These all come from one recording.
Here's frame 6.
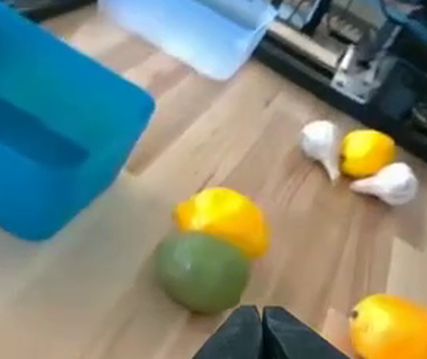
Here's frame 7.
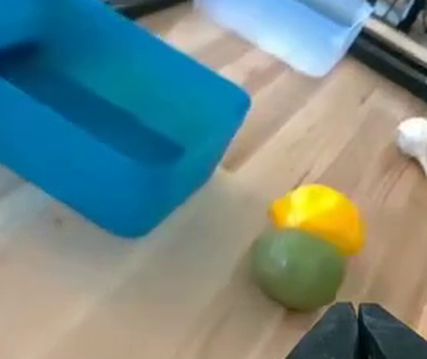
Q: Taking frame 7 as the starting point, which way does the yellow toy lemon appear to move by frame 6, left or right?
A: left
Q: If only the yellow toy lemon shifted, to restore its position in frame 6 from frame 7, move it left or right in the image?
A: left
